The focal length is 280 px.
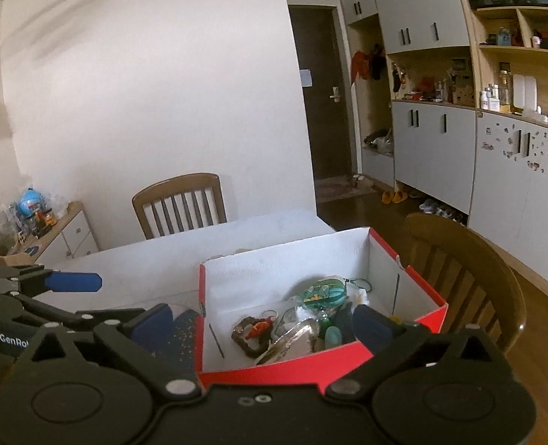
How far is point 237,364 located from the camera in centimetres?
35.3

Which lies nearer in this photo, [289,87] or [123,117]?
[123,117]

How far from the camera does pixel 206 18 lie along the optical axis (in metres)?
1.093

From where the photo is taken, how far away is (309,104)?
292.2cm

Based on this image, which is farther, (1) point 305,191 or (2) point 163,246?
(1) point 305,191

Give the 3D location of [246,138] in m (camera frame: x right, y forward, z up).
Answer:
(-0.140, 1.397, 0.435)

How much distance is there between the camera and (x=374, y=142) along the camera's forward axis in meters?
2.911

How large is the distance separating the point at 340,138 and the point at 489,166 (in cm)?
194.1

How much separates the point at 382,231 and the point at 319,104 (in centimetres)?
165.7

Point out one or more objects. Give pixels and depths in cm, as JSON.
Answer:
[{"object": "orange charm", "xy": [253, 332], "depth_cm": 39.0}]

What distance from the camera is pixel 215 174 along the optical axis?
1.428 m

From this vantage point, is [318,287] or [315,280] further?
[315,280]

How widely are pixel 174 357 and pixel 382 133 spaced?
314.8 centimetres

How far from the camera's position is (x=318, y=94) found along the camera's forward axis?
2.909m

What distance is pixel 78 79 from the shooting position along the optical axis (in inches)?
40.19

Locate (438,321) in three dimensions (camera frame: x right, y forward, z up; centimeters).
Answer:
(18.8, 26.3, -10.9)

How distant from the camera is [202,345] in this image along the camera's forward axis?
0.271 m

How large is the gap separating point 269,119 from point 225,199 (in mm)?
487
